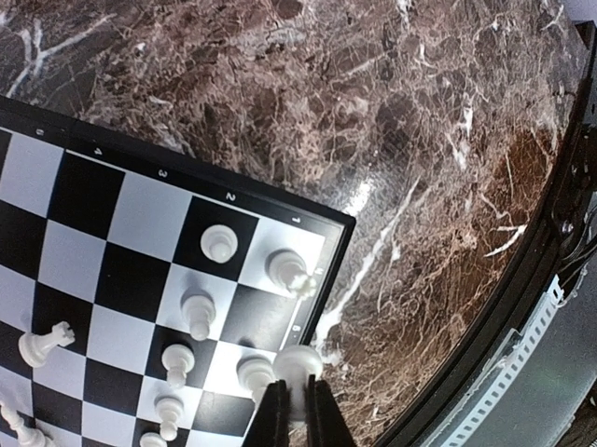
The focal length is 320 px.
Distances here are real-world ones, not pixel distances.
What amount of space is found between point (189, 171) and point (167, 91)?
45 millimetres

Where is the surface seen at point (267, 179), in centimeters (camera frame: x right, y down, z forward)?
(-1.1, -2.3, 15.8)

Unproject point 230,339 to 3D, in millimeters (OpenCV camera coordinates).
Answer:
(-29, 56, 148)

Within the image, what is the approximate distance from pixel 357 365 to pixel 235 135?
157mm

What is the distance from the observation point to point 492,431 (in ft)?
0.845

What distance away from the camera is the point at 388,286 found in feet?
0.611

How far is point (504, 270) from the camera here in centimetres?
21.6

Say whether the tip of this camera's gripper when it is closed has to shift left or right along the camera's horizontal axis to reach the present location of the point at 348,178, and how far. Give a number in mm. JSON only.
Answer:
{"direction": "right", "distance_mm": 29}

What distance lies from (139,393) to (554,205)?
33.8 centimetres

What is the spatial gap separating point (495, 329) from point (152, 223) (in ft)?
0.882

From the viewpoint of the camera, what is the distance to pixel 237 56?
0.472 feet

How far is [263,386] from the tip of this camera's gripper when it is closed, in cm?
5.8

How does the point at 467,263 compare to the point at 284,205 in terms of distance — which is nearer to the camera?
the point at 284,205

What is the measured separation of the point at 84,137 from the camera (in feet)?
0.384

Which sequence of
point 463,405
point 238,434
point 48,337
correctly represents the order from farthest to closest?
point 463,405 > point 238,434 > point 48,337

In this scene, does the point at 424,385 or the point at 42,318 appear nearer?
the point at 42,318

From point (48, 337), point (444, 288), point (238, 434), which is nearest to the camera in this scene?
point (48, 337)

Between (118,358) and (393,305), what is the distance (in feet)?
0.527

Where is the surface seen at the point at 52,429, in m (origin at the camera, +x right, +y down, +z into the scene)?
(-0.144, 0.124, 0.128)

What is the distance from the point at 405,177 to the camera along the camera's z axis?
17.8 centimetres

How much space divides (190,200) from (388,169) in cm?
10.8

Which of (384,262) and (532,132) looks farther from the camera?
(532,132)

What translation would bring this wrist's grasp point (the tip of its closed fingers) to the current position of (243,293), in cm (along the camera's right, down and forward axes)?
(-2.4, -2.2, 5.4)

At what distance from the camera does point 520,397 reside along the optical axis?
0.261 m

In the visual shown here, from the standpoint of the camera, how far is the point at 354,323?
18.4 centimetres

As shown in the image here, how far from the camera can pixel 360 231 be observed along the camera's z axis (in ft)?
0.575

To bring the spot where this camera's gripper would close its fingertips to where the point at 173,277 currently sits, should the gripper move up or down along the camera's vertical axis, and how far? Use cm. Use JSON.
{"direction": "up", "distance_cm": 3.0}
